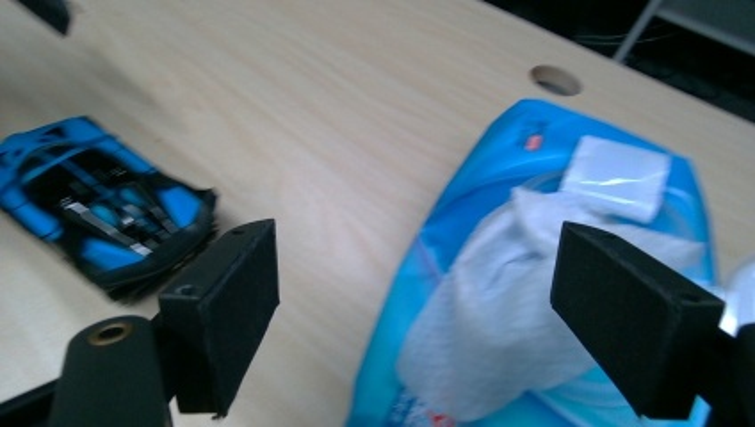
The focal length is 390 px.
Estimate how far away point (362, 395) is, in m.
0.124
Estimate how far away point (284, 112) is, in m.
0.294
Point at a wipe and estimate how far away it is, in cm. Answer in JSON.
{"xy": [492, 347], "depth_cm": 12.2}
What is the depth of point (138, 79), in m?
0.299
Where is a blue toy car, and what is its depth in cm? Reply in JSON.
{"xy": [127, 219], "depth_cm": 18.9}
